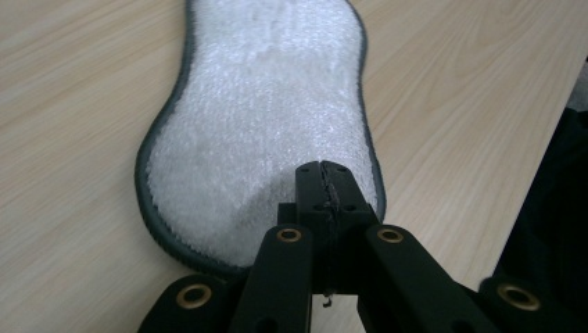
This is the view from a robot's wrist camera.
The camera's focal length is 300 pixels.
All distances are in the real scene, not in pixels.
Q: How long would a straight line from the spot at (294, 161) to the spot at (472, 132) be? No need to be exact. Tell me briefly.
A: They're about 12 cm apart.
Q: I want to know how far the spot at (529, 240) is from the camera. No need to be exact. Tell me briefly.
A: 24 cm from the camera.
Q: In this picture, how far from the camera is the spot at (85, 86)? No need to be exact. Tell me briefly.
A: It's 13 cm away.
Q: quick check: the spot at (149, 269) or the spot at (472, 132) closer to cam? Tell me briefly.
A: Pretty sure it's the spot at (149, 269).
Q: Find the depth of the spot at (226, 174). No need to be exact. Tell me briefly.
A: Close to 13 cm.
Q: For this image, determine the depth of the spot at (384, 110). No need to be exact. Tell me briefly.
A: 17 cm from the camera.
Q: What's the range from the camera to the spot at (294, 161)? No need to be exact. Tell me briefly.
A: Around 13 cm.
